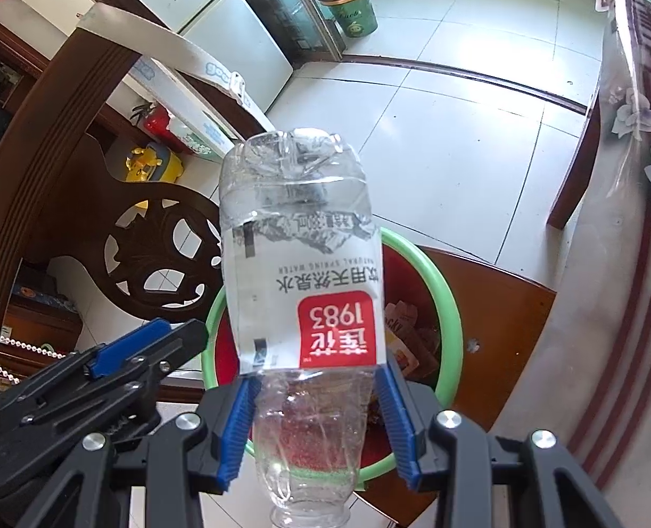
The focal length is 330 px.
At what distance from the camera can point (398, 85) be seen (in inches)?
47.43

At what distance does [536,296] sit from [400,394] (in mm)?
447

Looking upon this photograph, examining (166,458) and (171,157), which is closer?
(166,458)

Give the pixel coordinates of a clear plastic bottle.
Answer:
(305, 283)

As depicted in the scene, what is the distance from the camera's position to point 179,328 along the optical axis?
15.5 cm

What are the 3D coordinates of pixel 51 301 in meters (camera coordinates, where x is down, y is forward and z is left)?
(0.227, 1.565, 1.772)

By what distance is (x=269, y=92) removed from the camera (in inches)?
55.79

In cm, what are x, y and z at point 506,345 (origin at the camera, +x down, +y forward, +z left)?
(11.9, 42.1, -26.8)

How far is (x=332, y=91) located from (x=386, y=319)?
124.7 cm

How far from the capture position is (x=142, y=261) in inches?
12.80

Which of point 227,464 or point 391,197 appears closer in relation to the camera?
point 227,464

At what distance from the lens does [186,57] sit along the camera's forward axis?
10.09 inches

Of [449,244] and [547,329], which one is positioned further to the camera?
[449,244]

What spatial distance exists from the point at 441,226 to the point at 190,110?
79.3cm

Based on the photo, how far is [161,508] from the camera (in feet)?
0.142

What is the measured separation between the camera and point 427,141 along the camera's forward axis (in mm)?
1066

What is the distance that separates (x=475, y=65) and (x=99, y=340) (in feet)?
7.616

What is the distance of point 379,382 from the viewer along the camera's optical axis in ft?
0.309
